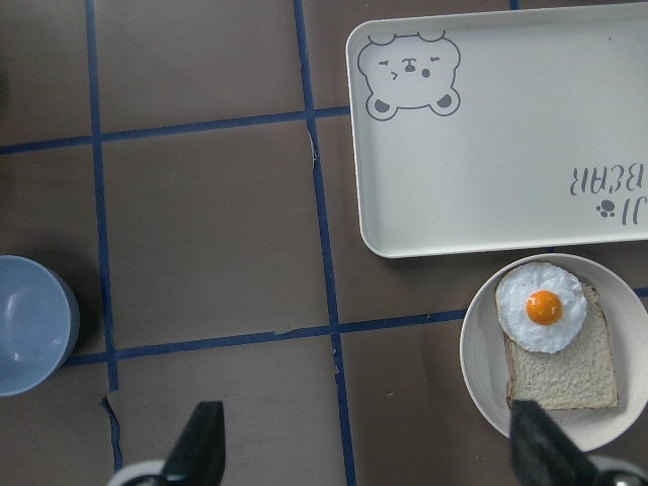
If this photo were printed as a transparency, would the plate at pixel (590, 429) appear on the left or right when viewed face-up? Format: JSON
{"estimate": "right"}
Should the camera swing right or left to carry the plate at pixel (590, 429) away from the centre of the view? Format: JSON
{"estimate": "left"}
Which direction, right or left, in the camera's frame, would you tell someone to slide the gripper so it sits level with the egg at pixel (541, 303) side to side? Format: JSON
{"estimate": "right"}
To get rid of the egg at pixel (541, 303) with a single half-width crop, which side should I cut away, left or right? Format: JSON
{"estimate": "right"}
